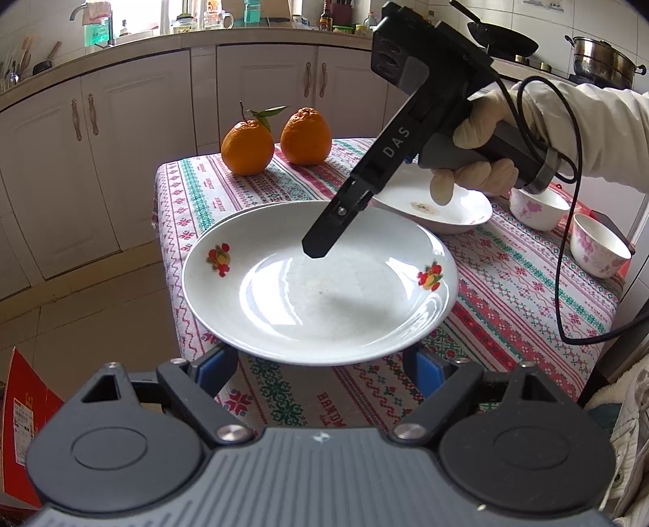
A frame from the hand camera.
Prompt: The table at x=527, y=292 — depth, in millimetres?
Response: 262 mm

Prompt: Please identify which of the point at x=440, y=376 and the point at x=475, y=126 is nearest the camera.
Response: the point at x=440, y=376

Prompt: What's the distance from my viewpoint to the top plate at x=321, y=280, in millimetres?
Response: 194 mm

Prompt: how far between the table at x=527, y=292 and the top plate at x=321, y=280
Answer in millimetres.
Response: 226 mm

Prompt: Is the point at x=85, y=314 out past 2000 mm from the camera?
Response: no

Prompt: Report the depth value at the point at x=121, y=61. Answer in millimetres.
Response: 584 mm

